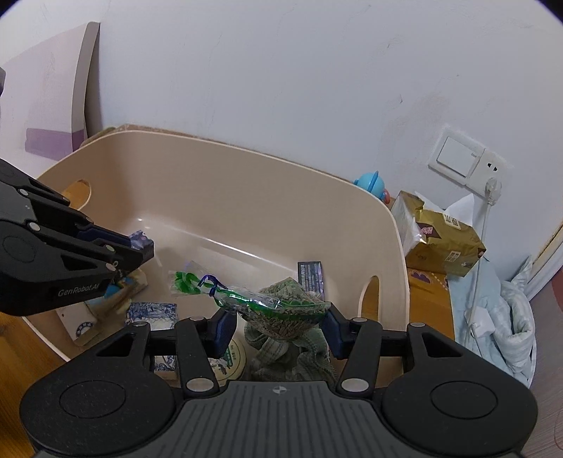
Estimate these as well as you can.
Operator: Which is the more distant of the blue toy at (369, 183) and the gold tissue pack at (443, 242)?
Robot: The blue toy
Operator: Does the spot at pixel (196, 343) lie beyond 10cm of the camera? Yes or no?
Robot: No
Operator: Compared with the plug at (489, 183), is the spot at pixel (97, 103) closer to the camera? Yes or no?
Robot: No
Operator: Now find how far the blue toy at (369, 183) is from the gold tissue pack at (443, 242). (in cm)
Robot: 14cm
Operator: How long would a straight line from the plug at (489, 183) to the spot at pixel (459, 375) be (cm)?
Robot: 49cm
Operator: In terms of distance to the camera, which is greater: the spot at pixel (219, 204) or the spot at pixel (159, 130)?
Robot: The spot at pixel (159, 130)
